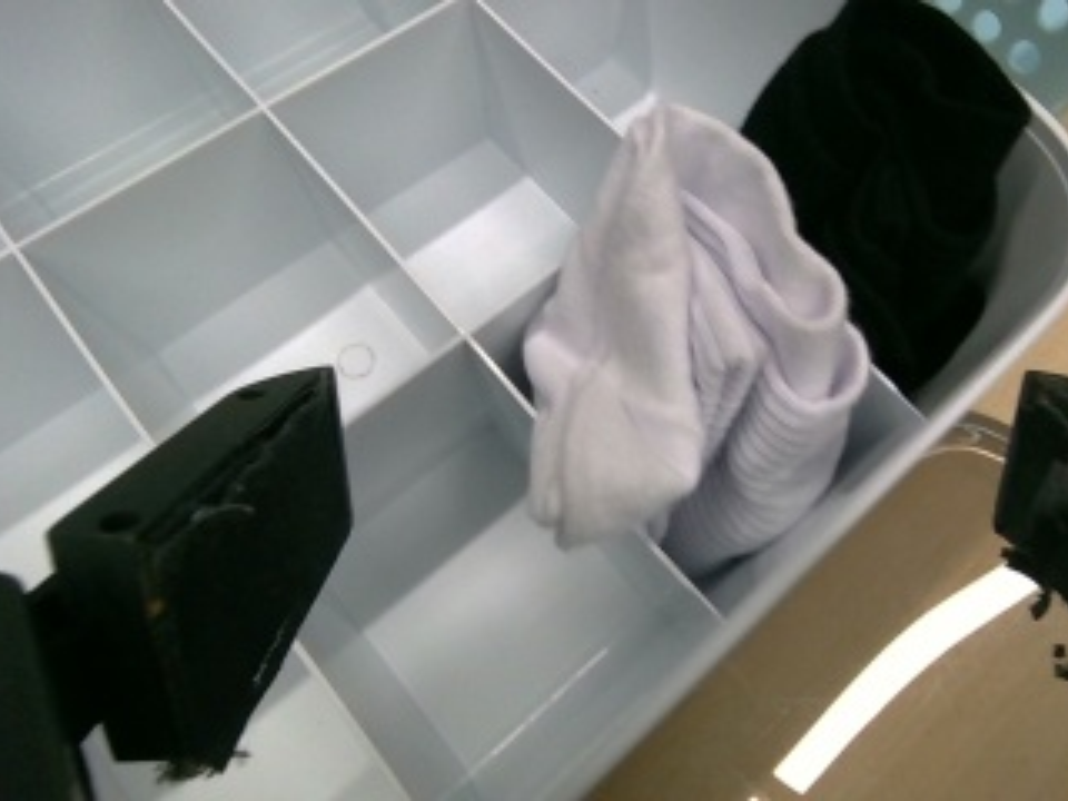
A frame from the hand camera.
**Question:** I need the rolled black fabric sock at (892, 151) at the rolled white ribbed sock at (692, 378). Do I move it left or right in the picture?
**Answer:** left

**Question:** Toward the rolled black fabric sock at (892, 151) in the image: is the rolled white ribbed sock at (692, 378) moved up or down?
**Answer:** up

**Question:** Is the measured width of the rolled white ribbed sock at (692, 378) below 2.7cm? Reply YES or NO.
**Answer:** NO

